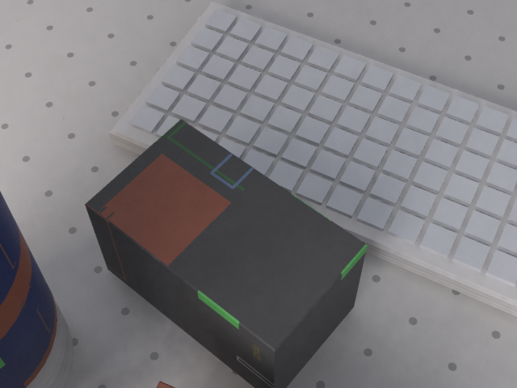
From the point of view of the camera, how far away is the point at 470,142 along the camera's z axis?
1.555 feet

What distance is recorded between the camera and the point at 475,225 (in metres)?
0.44

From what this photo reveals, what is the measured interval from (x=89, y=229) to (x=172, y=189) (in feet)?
0.30

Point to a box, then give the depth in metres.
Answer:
[228,255], 0.372 metres

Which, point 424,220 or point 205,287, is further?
point 424,220

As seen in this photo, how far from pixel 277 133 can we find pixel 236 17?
0.339ft

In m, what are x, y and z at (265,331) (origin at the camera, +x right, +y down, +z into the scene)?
(0.003, 0.061, 0.351)

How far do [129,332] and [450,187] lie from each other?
19.9cm

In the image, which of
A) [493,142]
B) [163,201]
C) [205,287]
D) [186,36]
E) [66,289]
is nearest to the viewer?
[205,287]

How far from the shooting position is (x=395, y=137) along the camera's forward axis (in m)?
0.48

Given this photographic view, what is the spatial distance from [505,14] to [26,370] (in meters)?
0.40

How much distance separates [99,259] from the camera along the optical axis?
451mm

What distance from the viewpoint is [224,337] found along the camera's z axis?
38.3 cm

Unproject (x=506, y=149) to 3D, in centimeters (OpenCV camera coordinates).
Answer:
(14.8, -2.6, 47.1)

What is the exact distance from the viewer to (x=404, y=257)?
1.431ft

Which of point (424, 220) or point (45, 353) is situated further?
point (424, 220)

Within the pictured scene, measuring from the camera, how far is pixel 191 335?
42.3 centimetres

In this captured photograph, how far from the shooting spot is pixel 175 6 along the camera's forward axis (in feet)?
1.85
